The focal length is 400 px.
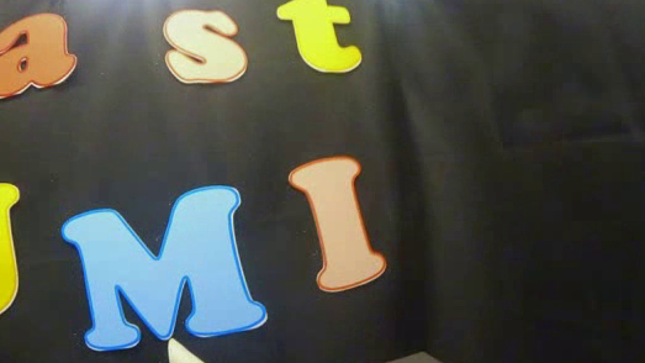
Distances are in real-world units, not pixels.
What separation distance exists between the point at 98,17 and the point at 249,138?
0.490 metres

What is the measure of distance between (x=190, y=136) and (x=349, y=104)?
14.70 inches

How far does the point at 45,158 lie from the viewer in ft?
2.112

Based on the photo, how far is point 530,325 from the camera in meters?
0.657

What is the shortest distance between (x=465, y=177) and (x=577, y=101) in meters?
0.328

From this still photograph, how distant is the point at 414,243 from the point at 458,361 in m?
0.328

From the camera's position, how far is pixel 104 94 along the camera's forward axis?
0.719 metres

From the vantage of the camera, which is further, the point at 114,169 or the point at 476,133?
the point at 476,133

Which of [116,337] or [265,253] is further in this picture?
[265,253]

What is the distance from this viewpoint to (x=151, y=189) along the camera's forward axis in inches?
27.85

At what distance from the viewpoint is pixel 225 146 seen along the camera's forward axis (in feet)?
2.576

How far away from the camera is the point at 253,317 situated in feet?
2.306

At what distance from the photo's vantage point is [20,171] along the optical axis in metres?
0.618

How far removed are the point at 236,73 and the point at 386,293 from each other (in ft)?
2.071

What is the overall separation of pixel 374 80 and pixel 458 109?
0.226 m

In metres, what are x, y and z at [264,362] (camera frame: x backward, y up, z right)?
(-0.691, -0.392, -0.097)

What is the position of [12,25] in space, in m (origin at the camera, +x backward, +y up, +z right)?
(-0.668, 0.443, -0.683)

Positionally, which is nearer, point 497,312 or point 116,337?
point 116,337

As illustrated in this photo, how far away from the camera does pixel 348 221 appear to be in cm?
84.0

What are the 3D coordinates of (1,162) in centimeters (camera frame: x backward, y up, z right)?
(-60.6, 5.6, -61.3)

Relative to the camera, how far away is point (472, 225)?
82.4 cm
